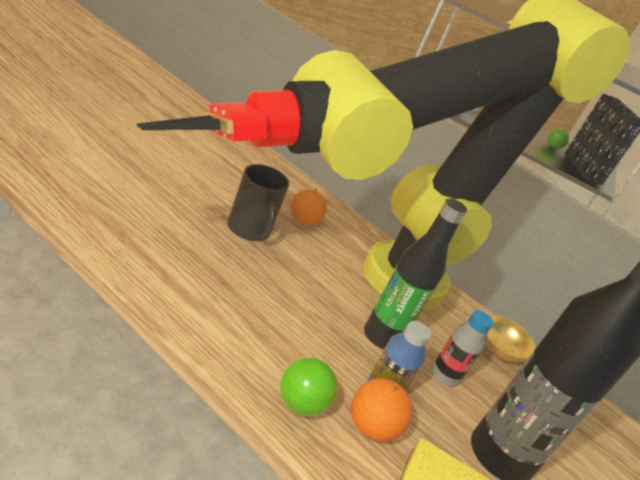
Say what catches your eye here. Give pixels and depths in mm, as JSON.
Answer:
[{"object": "bowl", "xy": [509, 340], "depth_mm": 1021}, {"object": "bottle", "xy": [462, 349], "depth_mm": 858}]

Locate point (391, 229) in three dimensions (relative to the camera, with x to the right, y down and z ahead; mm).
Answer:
(165, -24, 1505)

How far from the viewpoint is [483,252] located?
1.38m

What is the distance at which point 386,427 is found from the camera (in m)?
0.73

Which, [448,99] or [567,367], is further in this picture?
[448,99]

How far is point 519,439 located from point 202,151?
718 mm

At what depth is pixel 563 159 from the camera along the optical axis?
1.92 m

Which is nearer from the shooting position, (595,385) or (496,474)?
(595,385)

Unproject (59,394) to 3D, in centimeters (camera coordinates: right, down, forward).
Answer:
(-68.2, 40.5, 170.8)

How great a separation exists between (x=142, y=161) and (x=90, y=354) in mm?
965

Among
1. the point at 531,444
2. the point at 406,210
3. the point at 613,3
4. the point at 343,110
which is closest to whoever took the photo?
the point at 343,110

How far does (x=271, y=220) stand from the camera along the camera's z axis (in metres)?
0.94

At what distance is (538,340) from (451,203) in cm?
67.3

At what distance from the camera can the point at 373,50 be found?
366.5 cm

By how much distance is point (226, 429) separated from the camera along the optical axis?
5.921ft

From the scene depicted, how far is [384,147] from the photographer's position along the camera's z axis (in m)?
0.74

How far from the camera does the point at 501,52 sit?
31.01 inches

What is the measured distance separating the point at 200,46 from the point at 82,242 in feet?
3.24
